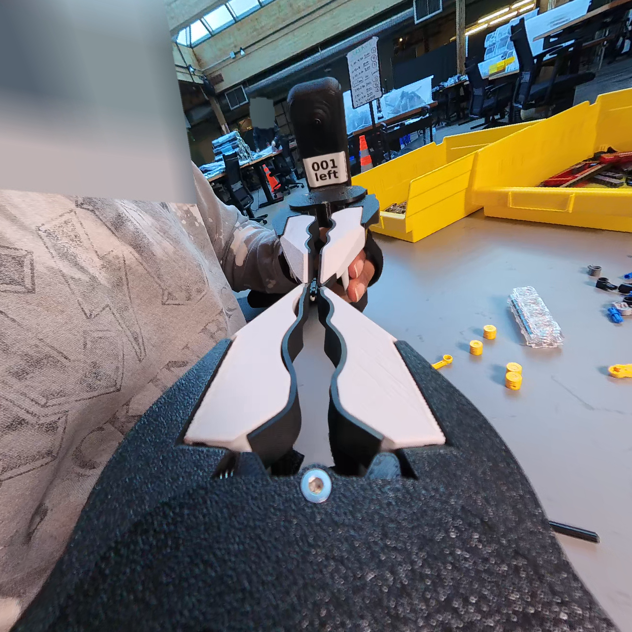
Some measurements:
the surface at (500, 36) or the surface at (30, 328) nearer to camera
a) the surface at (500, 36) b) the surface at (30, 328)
b
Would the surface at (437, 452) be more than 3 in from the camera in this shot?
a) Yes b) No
b
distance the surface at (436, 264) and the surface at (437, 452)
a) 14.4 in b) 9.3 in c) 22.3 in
a
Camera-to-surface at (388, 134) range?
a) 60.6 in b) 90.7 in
b
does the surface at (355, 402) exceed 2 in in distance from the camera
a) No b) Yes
b
